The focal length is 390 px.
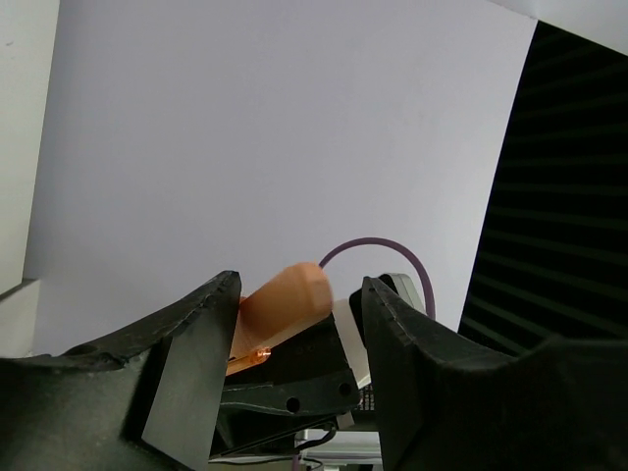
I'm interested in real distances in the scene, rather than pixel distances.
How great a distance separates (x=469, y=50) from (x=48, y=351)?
1001 mm

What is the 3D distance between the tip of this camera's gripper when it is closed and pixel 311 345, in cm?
9.8

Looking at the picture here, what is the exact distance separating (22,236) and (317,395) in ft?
1.95

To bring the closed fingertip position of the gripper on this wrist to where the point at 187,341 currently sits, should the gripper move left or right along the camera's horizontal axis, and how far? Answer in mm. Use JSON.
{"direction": "left", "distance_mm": 24}

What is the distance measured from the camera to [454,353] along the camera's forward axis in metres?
0.07

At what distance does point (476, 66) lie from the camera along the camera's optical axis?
2.645ft

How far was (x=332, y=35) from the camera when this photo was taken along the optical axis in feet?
2.38

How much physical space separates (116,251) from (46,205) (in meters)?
0.13

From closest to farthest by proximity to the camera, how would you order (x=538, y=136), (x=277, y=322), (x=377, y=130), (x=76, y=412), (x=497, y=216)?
1. (x=76, y=412)
2. (x=277, y=322)
3. (x=377, y=130)
4. (x=538, y=136)
5. (x=497, y=216)

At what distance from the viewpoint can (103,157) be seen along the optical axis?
65.1 centimetres

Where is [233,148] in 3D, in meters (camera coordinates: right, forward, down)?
(-0.149, 0.707, -0.166)

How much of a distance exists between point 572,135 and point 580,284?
2.664ft

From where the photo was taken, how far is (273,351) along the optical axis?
0.754ft

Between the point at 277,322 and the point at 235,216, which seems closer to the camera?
the point at 277,322

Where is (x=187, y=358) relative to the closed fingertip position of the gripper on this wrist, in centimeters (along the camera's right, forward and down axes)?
(-2.4, -5.8, 1.2)

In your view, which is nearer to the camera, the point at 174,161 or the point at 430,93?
the point at 174,161

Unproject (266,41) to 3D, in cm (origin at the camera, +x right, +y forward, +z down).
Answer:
(-8.6, 69.5, -35.8)

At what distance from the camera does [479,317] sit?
8.120 ft

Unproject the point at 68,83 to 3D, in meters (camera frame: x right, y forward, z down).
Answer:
(-0.399, 0.619, -0.252)

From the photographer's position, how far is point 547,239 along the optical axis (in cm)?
219.6

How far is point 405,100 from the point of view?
0.78 metres

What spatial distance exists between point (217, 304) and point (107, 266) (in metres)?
0.66

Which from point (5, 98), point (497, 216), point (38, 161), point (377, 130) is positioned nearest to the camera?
point (5, 98)

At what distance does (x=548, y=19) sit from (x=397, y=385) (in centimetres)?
100.6

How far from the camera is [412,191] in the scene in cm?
81.6

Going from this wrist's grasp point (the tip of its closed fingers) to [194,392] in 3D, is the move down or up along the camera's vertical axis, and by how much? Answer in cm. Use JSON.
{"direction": "down", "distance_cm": 2.2}

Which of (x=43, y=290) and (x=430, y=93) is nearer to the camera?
(x=43, y=290)
